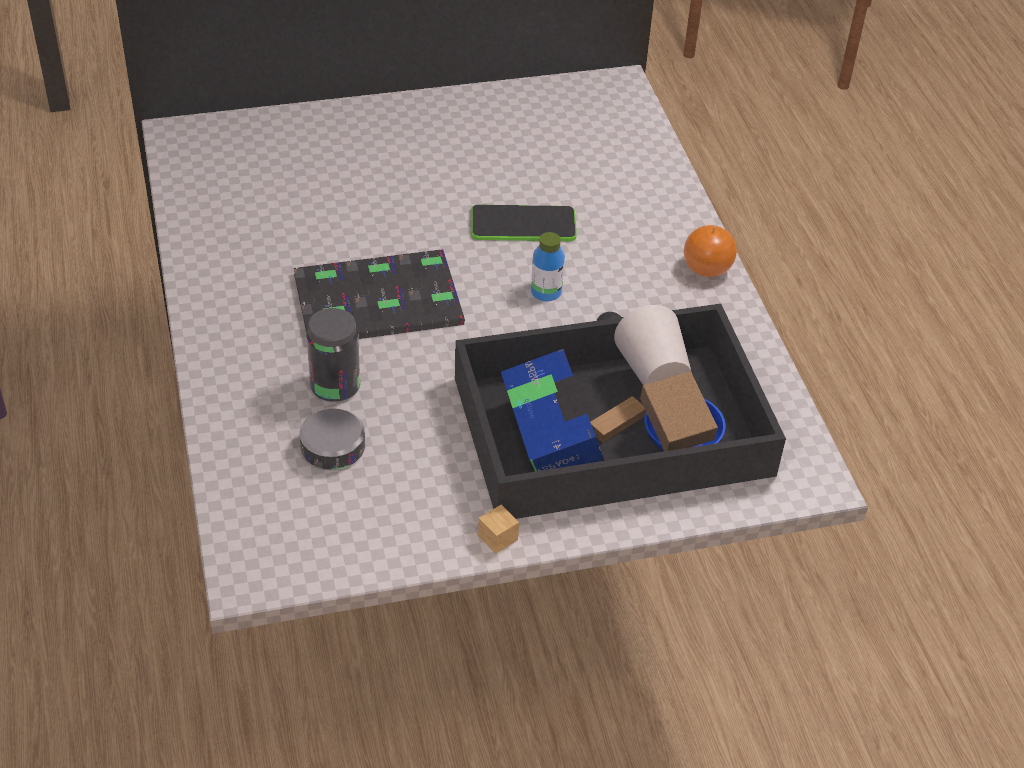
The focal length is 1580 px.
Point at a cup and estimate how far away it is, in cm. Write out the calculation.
Location: (652, 343)
Edges: (621, 352), (681, 334)
Apparent size = √((681 − 621)² + (352 − 334)²) = 63 px
Real size ≈ 8.5 cm
Depth = focal length × real size ÷ apparent size = 1580 × 8.5 ÷ 63 = 213.2 cm
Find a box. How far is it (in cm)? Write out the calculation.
Location: (678, 412)
Edges: (663, 379), (693, 446)
Apparent size = √((693 − 663)² + (446 − 379)²) = 73 px
Real size ≈ 9.7 cm
Depth = focal length × real size ÷ apparent size = 1580 × 9.7 ÷ 73 = 209.9 cm
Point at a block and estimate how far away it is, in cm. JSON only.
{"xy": [618, 419], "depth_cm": 212.8}
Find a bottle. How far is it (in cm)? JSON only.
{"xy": [548, 268], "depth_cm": 226.7}
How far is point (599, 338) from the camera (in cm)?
219.1
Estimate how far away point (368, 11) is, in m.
2.54
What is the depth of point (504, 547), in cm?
199.0
